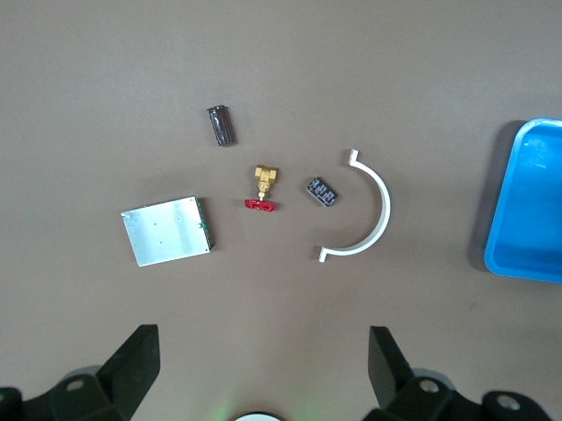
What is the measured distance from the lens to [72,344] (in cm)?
69.1

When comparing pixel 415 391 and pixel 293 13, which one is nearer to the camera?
pixel 415 391

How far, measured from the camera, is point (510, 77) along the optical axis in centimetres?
56.1

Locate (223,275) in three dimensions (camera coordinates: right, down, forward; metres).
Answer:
(-0.105, 0.118, 0.650)

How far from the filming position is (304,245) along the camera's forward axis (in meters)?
0.63

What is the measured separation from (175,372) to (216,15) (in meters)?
0.65

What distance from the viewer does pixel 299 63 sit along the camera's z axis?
569 mm

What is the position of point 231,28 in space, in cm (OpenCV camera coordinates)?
(-7.8, -28.7, 56.2)

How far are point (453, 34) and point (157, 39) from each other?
468mm

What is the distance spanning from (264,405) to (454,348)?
0.39 metres

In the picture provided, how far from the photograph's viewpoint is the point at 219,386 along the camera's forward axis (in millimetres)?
700

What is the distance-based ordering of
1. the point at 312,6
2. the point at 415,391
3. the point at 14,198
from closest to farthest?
the point at 415,391, the point at 312,6, the point at 14,198

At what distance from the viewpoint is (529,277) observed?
59.6 centimetres

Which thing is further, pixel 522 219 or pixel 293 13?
pixel 522 219

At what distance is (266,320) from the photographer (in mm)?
666

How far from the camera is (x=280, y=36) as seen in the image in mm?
561

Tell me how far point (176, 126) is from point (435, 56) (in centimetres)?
43.4

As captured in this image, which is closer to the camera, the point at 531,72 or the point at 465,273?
the point at 531,72

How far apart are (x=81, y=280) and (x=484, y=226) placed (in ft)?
2.41

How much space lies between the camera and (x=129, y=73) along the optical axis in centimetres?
58.2

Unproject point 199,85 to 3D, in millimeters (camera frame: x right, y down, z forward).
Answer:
(-133, -205, 582)

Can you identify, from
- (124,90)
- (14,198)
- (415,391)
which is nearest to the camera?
(415,391)

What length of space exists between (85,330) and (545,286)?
86.3 centimetres
